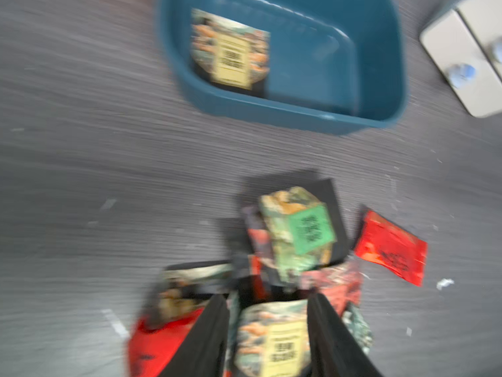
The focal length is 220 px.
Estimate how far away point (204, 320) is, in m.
0.08
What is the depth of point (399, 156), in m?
0.32
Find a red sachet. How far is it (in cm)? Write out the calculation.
Pixel: (387, 246)
Endpoints: (385, 266), (403, 229)
Size in pixels = sqrt((403 - 385)**2 + (266 - 229)**2) = 41 px
Physical size ~ 5.1 cm
Depth = focal length * physical size / size in pixels = 220 * 5.1 / 41 = 27.4 cm
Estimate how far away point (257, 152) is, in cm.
23.7
